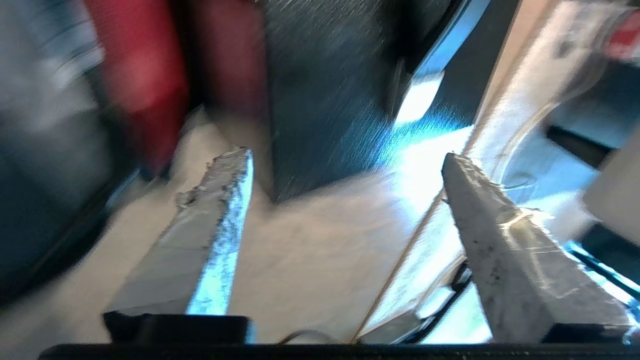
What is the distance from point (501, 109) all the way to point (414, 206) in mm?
213

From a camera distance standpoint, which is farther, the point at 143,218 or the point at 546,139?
the point at 546,139

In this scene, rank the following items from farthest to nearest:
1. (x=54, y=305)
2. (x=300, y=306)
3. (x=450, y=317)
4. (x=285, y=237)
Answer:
(x=450, y=317), (x=300, y=306), (x=285, y=237), (x=54, y=305)

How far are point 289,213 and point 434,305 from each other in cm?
75.3

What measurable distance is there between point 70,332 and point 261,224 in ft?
0.697

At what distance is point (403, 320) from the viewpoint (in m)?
0.896

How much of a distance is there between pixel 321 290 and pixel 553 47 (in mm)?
532

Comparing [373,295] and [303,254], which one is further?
[373,295]

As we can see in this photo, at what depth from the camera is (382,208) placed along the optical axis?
1.743 ft

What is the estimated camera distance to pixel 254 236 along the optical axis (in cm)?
39.1

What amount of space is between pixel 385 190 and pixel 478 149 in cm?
19.3

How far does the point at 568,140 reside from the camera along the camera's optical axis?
656mm

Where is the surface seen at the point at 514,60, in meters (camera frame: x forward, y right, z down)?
(0.462, 0.278, -0.175)

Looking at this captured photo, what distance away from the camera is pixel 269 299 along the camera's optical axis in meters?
0.490

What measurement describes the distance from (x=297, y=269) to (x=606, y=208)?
0.544 m

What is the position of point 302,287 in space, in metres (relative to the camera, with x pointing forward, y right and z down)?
(0.528, -0.032, 0.175)

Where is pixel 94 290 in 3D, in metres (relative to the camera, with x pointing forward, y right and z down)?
(0.303, -0.217, 0.104)

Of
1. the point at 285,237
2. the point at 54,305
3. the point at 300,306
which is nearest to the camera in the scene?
the point at 54,305

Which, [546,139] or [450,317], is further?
[450,317]

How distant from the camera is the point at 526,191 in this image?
79.3cm

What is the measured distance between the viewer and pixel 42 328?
0.293 metres

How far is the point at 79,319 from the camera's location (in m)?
0.311

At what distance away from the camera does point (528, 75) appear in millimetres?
484
